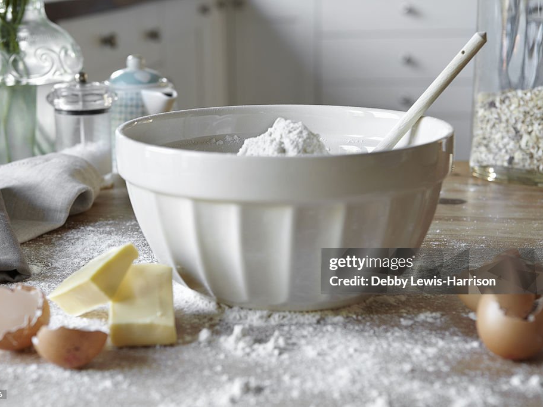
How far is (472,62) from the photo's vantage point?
8.74 feet

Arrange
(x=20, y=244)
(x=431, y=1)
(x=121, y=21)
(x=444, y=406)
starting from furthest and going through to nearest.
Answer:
1. (x=431, y=1)
2. (x=121, y=21)
3. (x=20, y=244)
4. (x=444, y=406)

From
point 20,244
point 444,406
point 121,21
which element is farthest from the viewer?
point 121,21

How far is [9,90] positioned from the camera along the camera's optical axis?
1.22 metres

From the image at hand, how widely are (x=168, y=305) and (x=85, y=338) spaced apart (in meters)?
0.08

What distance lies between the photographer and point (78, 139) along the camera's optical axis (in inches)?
47.8

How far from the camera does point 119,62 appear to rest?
89.7 inches

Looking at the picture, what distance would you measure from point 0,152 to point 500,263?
92 cm

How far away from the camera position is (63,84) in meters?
1.21

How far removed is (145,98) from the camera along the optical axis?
1.25 m

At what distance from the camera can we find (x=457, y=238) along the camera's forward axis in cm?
84

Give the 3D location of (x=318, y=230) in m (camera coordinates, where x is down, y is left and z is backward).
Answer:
(0.02, -0.04, -0.54)

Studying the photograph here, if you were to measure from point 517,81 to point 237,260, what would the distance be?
2.41ft

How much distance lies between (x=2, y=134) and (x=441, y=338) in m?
0.94

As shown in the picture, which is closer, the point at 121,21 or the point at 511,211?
the point at 511,211

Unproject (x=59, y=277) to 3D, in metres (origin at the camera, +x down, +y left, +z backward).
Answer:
(0.08, 0.22, -0.71)

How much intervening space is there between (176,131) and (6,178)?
1.30 feet

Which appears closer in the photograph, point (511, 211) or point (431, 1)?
point (511, 211)

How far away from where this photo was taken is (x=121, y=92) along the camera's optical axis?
4.19 feet

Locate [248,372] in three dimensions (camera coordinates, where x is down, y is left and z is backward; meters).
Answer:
(0.13, 0.02, -0.50)

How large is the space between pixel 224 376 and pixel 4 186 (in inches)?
23.4

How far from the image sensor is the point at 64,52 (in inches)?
50.3

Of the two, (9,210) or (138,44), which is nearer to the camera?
(9,210)
